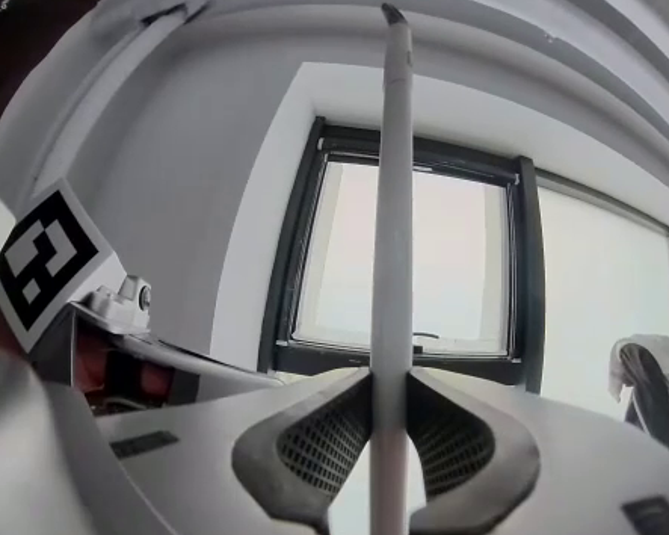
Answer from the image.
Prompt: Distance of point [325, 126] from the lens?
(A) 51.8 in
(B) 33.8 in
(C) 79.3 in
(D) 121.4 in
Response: (B)

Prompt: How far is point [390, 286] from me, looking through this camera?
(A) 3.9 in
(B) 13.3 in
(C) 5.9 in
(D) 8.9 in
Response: (A)

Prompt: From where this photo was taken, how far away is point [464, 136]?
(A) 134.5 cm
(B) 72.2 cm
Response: (B)

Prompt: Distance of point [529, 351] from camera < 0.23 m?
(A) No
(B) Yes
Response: (A)

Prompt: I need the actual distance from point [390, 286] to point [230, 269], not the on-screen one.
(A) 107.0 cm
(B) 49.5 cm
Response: (B)

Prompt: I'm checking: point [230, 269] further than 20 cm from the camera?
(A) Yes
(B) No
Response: (A)

